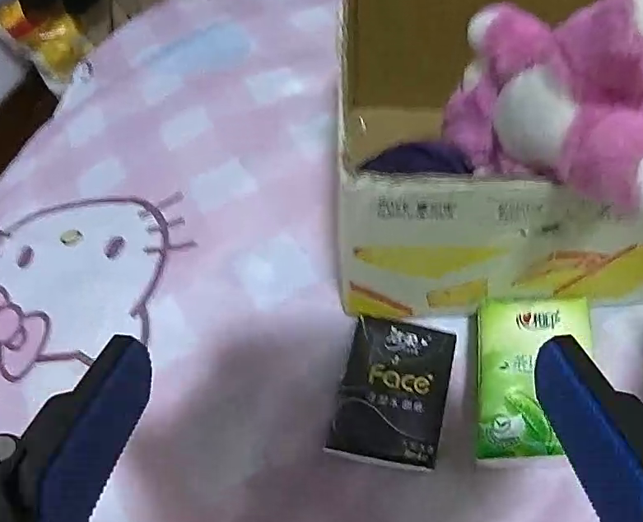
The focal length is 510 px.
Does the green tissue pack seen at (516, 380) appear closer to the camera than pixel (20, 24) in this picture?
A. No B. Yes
B
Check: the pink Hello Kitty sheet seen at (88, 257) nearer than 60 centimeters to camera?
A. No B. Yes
B
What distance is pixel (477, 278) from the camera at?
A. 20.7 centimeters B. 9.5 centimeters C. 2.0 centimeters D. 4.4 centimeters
A
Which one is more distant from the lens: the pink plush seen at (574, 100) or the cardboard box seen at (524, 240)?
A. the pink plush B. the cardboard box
B
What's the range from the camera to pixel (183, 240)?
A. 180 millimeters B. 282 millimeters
B
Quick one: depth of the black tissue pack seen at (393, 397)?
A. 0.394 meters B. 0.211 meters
B
